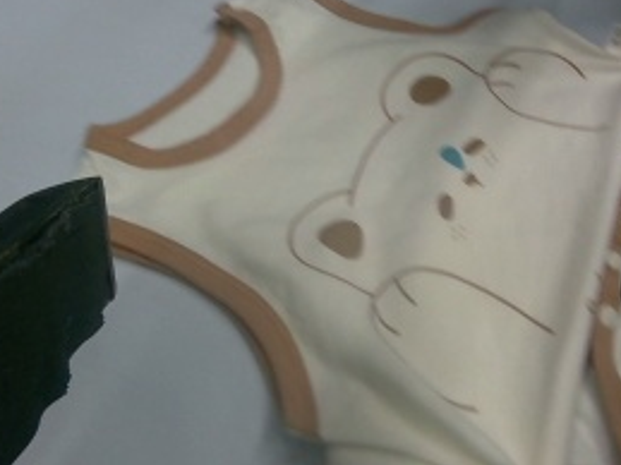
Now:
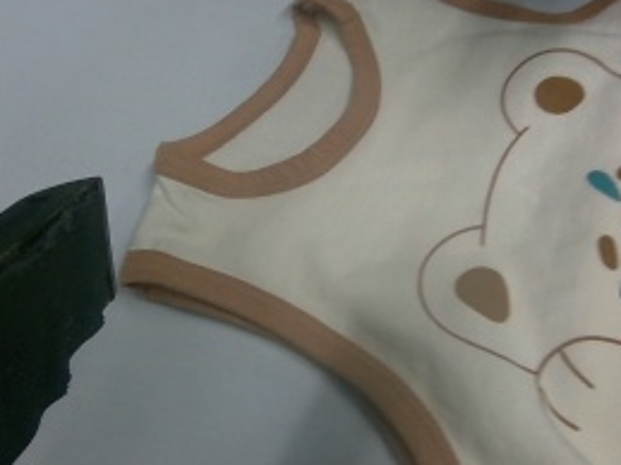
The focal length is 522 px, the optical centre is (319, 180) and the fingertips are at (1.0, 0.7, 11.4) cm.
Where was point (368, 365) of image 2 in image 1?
[240, 290]
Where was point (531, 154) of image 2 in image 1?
[399, 136]
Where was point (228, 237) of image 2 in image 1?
[141, 197]
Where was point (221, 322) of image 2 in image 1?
[128, 260]
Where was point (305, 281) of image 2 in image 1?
[199, 230]
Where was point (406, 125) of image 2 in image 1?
[299, 114]
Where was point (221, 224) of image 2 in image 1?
[137, 187]
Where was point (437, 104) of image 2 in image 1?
[327, 97]
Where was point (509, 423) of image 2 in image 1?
[344, 329]
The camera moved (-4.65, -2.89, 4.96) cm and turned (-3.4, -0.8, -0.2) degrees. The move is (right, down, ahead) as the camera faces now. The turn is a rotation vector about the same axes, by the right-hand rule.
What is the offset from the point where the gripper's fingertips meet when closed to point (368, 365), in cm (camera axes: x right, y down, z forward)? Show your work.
In image 1: (240, 290)
Lens distortion: small
Without the rotation = (240, 290) rotated by (3.4, 0.8, 0.2) degrees = (248, 258)
Parallax in x = 248 - 368 = -120 px
Pixels from centre = 248 - 319 = -71 px
Depth = (focal length * move right - pixels from centre * move ahead) / parallax = (522 * (-4.65) - (-71) * 4.96) / (-120) = (-2427.3 - (-352.16)) / (-120) = -2075.14 / (-120) = 17.3 cm
Right of the camera = (x - centre x) * depth / focal length = (368 - 319) * 17.3 / 522 = 1.6 cm
Down from the camera = (y - centre y) * depth / focal length = (365 - 180) * 17.3 / 522 = 6.1 cm
Offset = (right, down, depth) - fingertips = (1.6, 6.1, 17.3) - (1.0, 0.7, 11.4) = (0.6, 5.4, 5.9) cm
Between the fingers? no
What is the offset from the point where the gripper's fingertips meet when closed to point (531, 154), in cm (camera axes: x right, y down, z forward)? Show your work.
In image 1: (399, 136)
Lens distortion: small
Without the rotation = (399, 136) rotated by (3.4, 0.8, 0.2) degrees = (407, 105)
Parallax in x = 407 - 531 = -124 px
Pixels from centre = 407 - 319 = 88 px
Depth = (focal length * move right - pixels from centre * move ahead) / parallax = (522 * (-4.65) - 88 * 4.96) / (-124) = (-2427.3 - 436.48) / (-124) = -2863.78 / (-124) = 23.1 cm
Right of the camera = (x - centre x) * depth / focal length = (531 - 319) * 23.1 / 522 = 9.4 cm
Down from the camera = (y - centre y) * depth / focal length = (154 - 180) * 23.1 / 522 = -1.2 cm
Offset = (right, down, depth) - fingertips = (9.4, -1.2, 23.1) - (1.0, 0.7, 11.4) = (8.4, -1.9, 11.7) cm
Between the fingers? no
